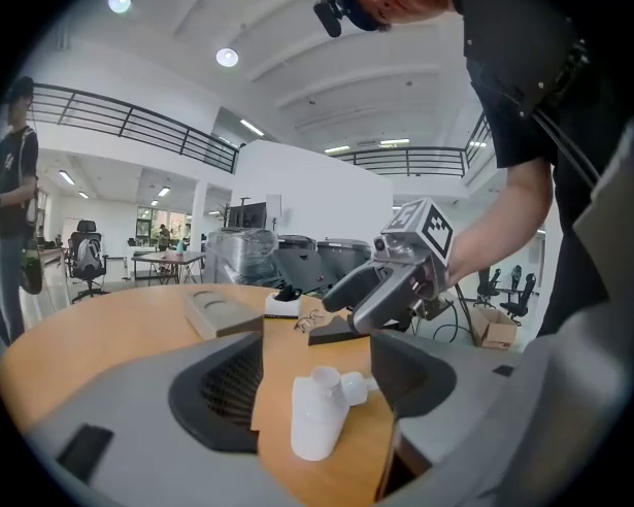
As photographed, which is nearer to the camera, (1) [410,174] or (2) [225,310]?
(2) [225,310]

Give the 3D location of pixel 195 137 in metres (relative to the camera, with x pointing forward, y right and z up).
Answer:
(3.602, -4.008, 3.812)

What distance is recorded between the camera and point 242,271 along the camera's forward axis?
5.065 ft

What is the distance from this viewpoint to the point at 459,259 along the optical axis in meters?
0.211

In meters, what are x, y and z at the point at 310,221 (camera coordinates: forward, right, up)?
(3.480, -0.141, 0.740)

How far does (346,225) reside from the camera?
10.243ft

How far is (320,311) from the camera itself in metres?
0.711

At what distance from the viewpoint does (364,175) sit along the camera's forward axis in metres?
2.969

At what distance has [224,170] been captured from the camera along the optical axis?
461.0 centimetres

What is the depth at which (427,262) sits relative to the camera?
0.190 m

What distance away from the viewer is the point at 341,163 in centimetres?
317.0

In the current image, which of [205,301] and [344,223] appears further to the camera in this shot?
[344,223]

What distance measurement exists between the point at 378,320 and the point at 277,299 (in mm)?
531

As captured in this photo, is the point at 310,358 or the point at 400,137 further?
the point at 400,137

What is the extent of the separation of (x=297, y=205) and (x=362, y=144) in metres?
6.694

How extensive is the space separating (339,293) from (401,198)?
215.82 inches

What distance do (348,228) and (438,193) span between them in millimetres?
3278
